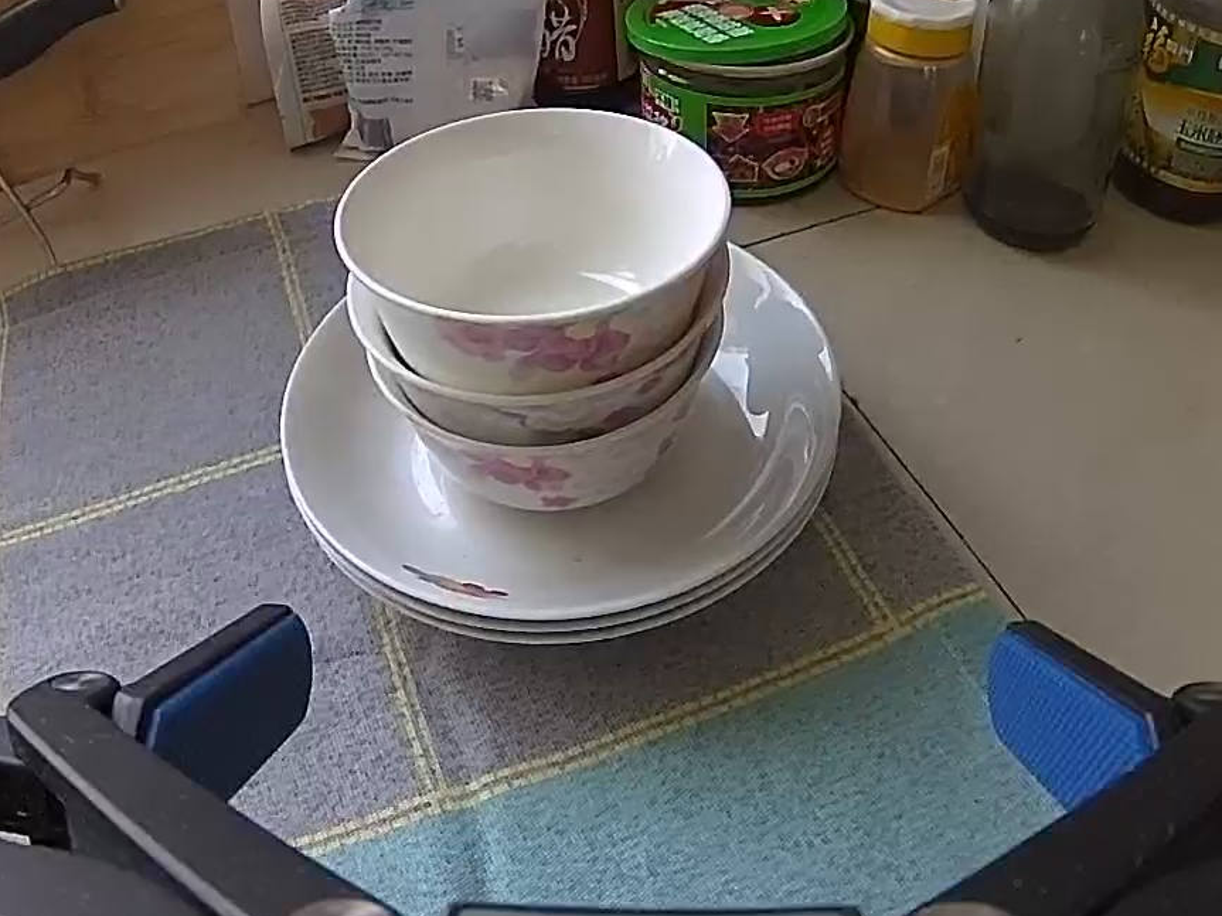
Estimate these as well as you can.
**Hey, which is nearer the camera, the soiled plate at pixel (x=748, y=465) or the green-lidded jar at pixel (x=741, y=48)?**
the soiled plate

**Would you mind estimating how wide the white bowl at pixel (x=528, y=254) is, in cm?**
approx. 10.3cm

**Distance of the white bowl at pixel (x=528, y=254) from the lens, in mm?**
approx. 328mm

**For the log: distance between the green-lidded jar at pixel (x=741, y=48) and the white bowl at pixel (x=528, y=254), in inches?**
approx. 6.4in

